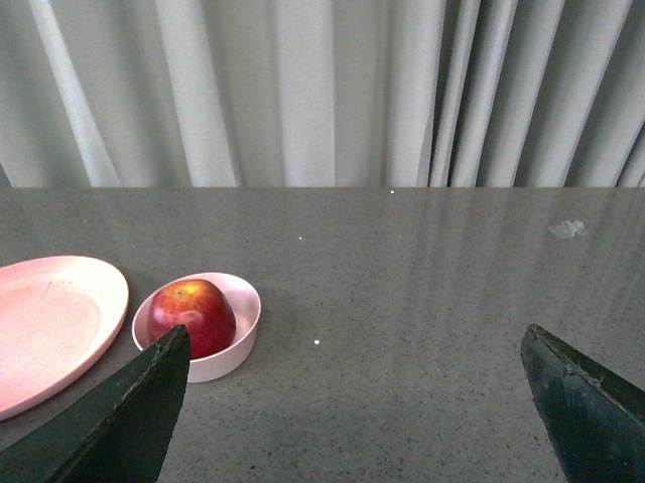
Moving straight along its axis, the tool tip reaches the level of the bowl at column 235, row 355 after 19.2 cm.
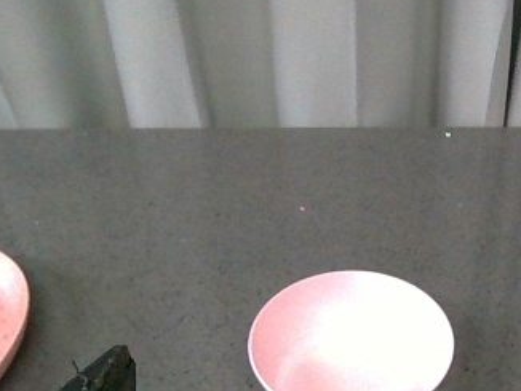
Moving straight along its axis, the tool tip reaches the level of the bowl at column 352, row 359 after 24.5 cm.
